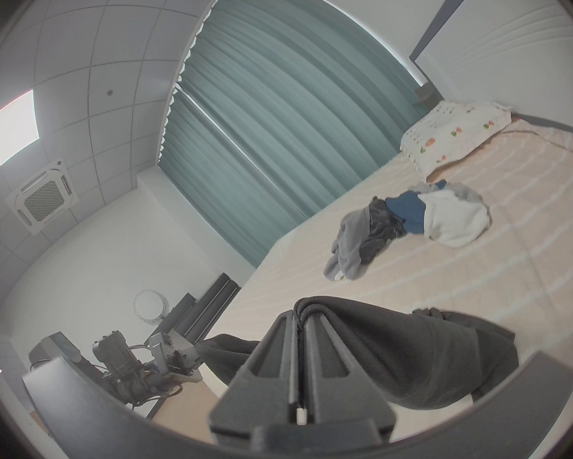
<question>how far away is the point at <309, 176> from the point at <244, 295>
Measure in meters.</question>
<answer>Approximately 1.27 m</answer>
<question>Q: distance between the point at <252, 84> and the point at <164, 153>, in meters?</question>
<answer>Approximately 2.14 m</answer>
<question>what is distance of the point at <244, 295> to the camera
Measure in meters.</question>
<answer>Approximately 1.27 m</answer>
<question>Depth estimate for the point at <240, 101>, please. Measure in meters.</question>
<answer>Approximately 1.52 m</answer>
<question>Camera distance of the point at <368, 107>, in meters?</question>
<answer>Approximately 1.13 m</answer>
<question>depth from camera for the point at <252, 84>
Measure in meters.</question>
<answer>Approximately 1.37 m</answer>
